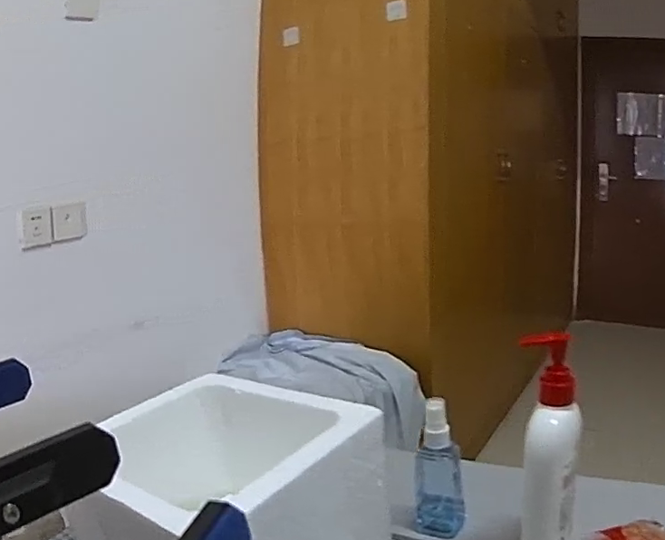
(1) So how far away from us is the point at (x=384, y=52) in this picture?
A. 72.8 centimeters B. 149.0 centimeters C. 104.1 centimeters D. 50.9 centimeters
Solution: B
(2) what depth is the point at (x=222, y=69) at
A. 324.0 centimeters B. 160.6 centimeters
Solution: B
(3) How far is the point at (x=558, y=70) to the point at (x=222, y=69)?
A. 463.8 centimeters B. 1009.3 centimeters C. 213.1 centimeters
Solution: C
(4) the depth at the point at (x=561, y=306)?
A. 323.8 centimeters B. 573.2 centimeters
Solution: A
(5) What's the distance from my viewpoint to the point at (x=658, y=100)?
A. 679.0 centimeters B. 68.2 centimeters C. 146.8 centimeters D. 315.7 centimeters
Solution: D
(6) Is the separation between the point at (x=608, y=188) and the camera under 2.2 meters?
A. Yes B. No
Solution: B
